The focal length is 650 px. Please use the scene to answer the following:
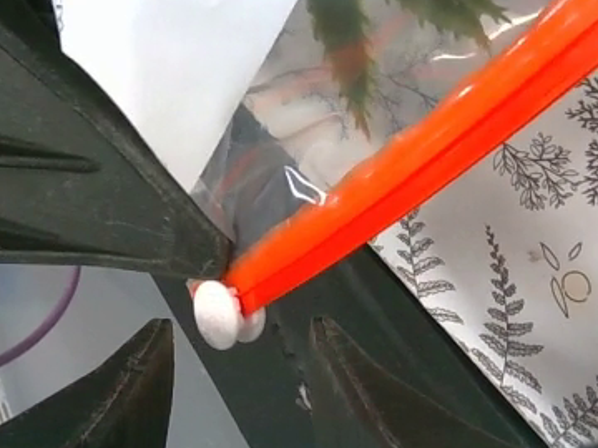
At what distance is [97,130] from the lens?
0.133 m

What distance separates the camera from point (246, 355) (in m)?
0.280

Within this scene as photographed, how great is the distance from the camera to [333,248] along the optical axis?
0.124 meters

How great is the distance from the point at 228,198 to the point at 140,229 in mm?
21

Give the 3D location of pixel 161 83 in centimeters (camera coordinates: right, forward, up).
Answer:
(-2.6, 12.3, 2.7)

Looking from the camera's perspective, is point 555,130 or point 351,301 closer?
point 555,130

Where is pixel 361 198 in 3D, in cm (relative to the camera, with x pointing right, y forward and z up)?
(1.1, 11.8, 0.5)

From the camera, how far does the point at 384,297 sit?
0.214m

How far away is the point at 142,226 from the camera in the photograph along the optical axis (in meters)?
0.142

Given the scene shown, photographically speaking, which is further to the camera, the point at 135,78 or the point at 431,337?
the point at 431,337

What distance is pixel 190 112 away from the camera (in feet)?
0.414

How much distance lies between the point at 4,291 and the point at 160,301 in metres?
0.363

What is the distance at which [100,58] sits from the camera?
12.8cm

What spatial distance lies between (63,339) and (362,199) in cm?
42.9

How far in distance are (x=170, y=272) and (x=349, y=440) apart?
69 mm

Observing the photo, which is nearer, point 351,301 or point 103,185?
point 103,185

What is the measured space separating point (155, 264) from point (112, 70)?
0.143 ft

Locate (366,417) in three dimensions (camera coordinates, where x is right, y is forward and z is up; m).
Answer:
(0.009, 0.089, -0.026)

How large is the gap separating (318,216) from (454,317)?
8.4 centimetres

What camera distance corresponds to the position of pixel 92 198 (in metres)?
0.140

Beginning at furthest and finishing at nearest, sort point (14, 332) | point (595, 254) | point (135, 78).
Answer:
point (14, 332), point (595, 254), point (135, 78)

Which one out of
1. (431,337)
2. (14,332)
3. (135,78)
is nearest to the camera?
(135,78)

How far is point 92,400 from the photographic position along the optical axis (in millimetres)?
92
